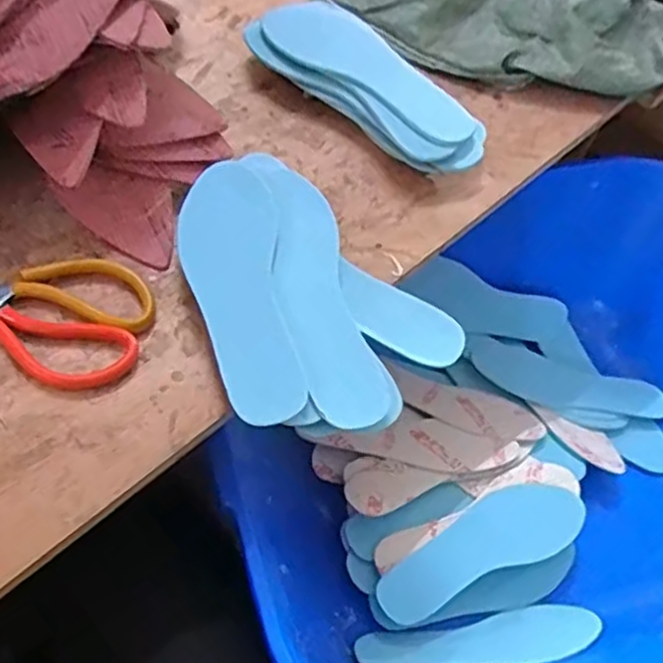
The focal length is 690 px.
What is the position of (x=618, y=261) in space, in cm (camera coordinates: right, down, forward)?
(32.0, -7.4, 85.1)

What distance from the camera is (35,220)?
53.6 cm

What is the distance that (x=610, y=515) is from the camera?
74.6cm

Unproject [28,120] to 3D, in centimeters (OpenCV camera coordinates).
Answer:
(-21.5, -14.8, 49.0)

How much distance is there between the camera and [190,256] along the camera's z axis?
0.513 m

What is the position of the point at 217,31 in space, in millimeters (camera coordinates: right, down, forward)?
(-114, -287, 704)

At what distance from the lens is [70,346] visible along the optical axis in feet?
1.533

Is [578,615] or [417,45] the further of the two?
[417,45]

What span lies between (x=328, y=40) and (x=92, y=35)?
22.5 centimetres

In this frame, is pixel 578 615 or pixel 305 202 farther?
pixel 578 615

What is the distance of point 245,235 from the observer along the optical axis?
51.3cm

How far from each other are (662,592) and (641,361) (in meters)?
0.268

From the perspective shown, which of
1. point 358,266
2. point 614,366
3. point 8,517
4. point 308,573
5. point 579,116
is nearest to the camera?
point 8,517

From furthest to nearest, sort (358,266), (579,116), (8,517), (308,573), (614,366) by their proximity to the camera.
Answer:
(614,366) → (579,116) → (308,573) → (358,266) → (8,517)

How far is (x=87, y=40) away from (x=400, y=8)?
353 millimetres

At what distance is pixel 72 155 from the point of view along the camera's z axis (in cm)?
49.7

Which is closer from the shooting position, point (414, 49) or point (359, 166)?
point (359, 166)

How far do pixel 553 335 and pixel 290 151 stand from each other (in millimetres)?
402

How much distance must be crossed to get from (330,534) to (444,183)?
0.330m

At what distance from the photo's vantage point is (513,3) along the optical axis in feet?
2.397

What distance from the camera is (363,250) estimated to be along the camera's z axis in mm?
561

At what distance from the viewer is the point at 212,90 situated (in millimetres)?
652

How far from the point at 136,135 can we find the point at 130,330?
15.8cm
